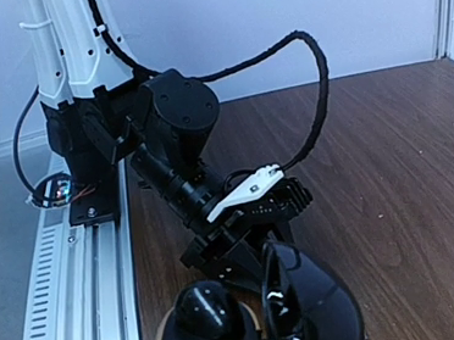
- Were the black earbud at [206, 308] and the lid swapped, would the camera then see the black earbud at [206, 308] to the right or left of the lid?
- Right.
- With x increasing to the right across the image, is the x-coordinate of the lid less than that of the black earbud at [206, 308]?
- No.
